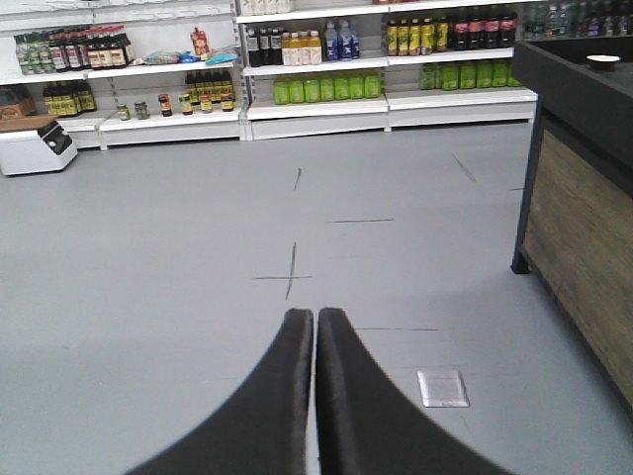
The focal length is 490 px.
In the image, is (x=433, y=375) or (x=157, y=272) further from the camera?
(x=157, y=272)

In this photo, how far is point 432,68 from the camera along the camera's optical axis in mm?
3302

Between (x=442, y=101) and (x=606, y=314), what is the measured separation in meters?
2.214

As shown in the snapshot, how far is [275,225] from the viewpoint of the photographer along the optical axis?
7.063 feet

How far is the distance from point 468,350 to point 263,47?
2384 millimetres

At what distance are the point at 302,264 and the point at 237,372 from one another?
0.512 meters

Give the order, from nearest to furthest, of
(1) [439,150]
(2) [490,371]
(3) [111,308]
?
1. (2) [490,371]
2. (3) [111,308]
3. (1) [439,150]

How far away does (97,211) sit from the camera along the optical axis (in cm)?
239.8

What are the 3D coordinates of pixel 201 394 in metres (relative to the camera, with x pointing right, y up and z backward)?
(-0.325, -0.498, -1.425)

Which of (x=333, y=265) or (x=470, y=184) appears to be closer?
(x=333, y=265)

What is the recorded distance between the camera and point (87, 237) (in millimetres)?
2371

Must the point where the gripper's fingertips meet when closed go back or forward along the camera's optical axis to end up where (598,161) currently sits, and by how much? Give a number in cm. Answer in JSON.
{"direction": "forward", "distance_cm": 101.7}

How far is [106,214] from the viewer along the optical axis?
2.368m

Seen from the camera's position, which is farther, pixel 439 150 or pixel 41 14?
pixel 41 14

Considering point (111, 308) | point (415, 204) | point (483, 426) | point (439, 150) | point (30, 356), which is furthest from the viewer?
point (439, 150)

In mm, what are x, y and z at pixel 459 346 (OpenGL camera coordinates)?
(422, -361, -1426)

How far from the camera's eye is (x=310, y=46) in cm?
300.9

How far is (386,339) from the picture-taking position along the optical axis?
1.472 meters

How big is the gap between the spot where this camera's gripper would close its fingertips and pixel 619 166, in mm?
1150

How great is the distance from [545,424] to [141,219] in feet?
6.111

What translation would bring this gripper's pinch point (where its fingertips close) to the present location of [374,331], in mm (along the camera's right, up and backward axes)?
(186, -305, -1390)

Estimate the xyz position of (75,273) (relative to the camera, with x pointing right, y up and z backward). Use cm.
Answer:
(-100.2, -21.5, -207.9)

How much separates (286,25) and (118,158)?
4.481ft

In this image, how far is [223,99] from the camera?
3.263m

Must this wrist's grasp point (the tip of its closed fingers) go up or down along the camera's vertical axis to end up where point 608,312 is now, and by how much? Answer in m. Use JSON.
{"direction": "down", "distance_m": 0.176}

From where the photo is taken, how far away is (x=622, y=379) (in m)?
1.086

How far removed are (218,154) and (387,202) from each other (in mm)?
1226
